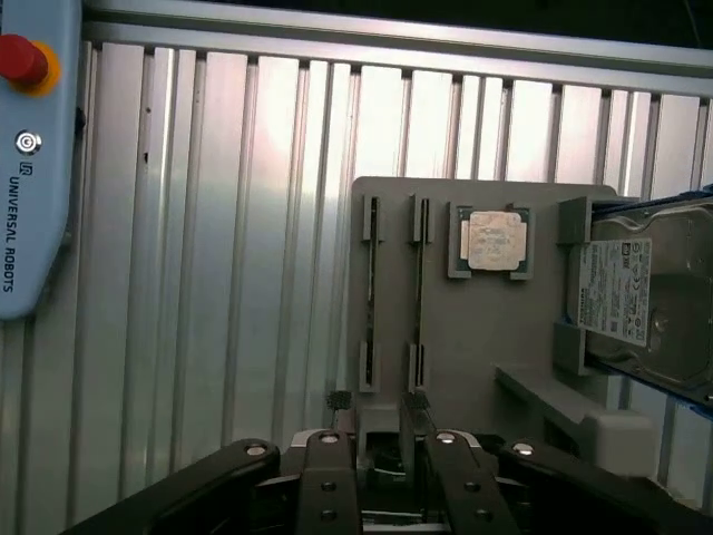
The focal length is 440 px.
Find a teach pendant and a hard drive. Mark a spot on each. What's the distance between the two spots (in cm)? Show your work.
Teach pendant: pixel (33, 156), depth ~ 29.7 cm
Hard drive: pixel (646, 302), depth ~ 24.6 cm
Difference across the image ~ 39.7 cm
Depth difference = 29.7 - 24.6 = 5.1 cm
Straight-line distance = sqrt(difference across the image**2 + depth difference**2) = sqrt(39.7**2 + 5.1**2) = 40.0 cm
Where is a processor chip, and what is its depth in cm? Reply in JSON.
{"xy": [492, 239], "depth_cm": 32.6}
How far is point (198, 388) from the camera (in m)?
0.342
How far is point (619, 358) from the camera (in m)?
0.271
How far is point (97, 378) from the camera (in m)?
0.339
